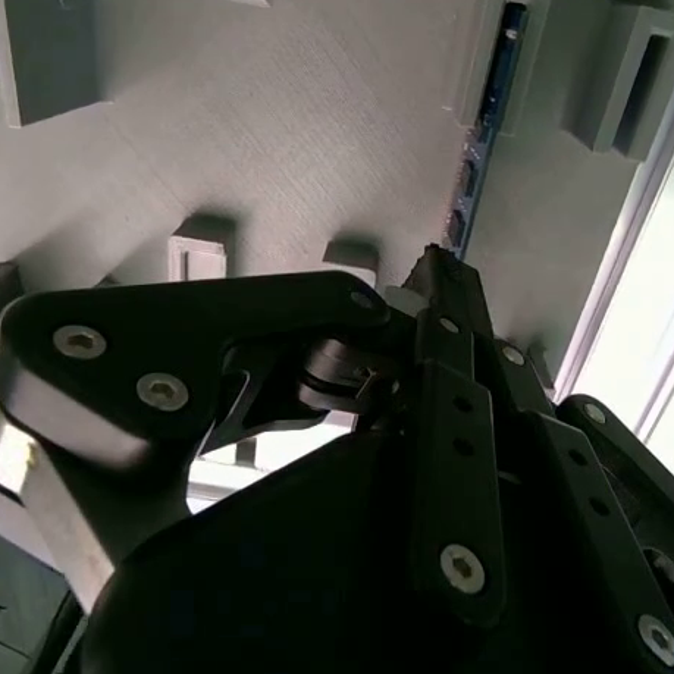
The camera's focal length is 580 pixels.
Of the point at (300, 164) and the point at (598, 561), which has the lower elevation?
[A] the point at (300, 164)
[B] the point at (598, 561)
[A] the point at (300, 164)

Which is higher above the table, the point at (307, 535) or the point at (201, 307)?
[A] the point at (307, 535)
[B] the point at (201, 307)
[A] the point at (307, 535)

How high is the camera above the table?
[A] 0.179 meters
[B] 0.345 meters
[A] 0.179 meters

